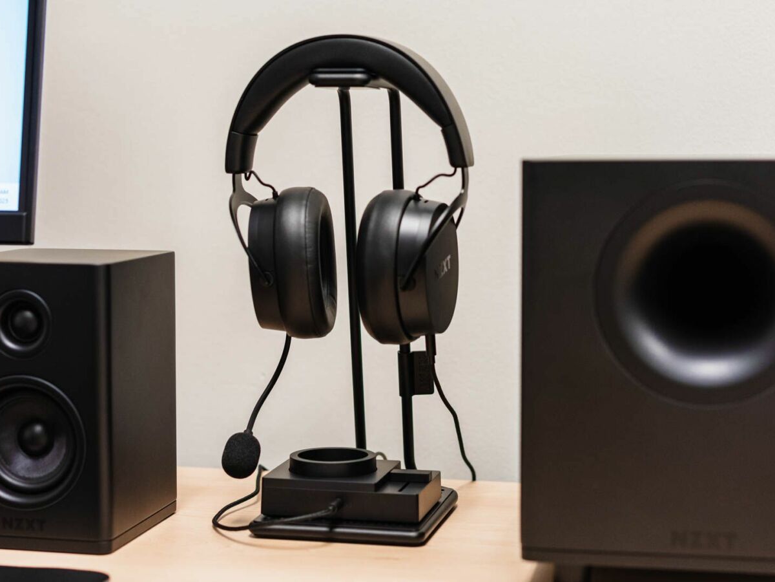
(1) what depth is the black headphone at (385, 228) at
(Unit: cm)
Solution: 94 cm
(2) How long is the headphone stand at (409, 384) at its longest point, in cm?
Solution: 30 cm
(3) Planning a pinch grasp on the headphone headband at (345, 57): how wide is it, in cm?
Solution: 13 cm
(4) If you measured the headphone ear cup at (305, 263) with a tape, what would you get along its longest side, in cm?
Solution: 9 cm
(5) To pick up the headphone stand at (409, 384), how wide is it across, in cm?
Solution: 12 cm
